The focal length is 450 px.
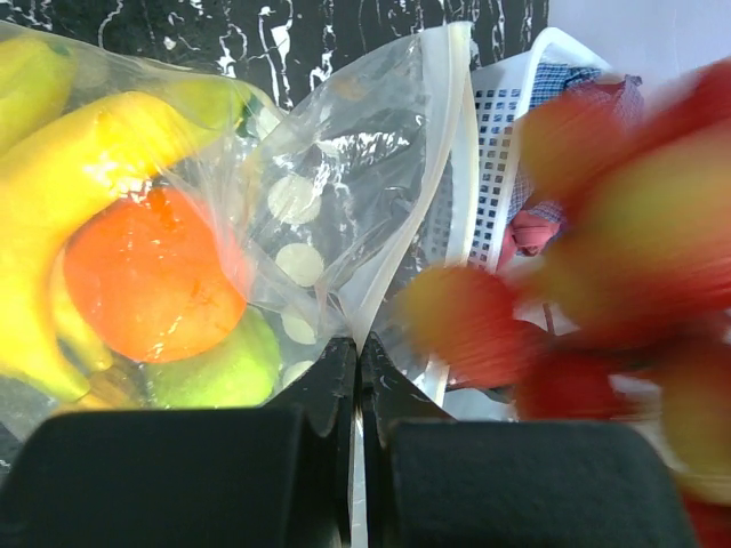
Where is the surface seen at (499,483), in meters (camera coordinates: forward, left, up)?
(0.032, -0.010, -0.015)

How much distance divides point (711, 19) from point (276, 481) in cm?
68.1

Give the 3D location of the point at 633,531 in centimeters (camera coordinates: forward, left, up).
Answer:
(3.0, -1.8, -1.7)

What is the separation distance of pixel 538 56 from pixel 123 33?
0.30m

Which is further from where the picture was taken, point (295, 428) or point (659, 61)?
point (659, 61)

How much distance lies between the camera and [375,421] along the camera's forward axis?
7.7 cm

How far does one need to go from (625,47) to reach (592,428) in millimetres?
682

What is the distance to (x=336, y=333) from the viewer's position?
0.14 metres

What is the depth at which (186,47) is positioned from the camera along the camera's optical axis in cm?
26.1

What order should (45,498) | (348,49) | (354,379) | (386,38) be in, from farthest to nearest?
(386,38) > (348,49) > (354,379) > (45,498)

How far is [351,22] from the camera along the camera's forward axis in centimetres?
34.3

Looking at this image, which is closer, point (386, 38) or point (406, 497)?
point (406, 497)

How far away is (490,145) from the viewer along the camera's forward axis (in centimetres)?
39.9

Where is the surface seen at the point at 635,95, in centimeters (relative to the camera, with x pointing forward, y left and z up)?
(48.1, -29.3, 20.0)

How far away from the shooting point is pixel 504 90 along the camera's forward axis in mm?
384

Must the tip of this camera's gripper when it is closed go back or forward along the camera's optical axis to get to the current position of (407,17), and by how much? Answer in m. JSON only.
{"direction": "forward", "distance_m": 0.235}

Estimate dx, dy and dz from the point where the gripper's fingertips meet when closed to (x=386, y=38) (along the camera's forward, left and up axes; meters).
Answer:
(0.224, -0.018, 0.222)

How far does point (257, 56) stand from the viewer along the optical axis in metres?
0.29

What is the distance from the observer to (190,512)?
0.03 metres

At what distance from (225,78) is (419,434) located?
0.29 meters

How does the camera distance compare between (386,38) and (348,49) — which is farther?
(386,38)

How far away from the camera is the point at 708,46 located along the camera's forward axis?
50.7 cm

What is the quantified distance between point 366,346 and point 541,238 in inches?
16.26

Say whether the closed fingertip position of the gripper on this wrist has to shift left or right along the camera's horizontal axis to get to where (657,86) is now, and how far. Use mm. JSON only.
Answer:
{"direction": "right", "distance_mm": 367}

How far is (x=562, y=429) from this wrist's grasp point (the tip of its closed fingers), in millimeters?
116

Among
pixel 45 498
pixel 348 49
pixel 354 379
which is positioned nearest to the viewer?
pixel 45 498

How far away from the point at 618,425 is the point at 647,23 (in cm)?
67.6
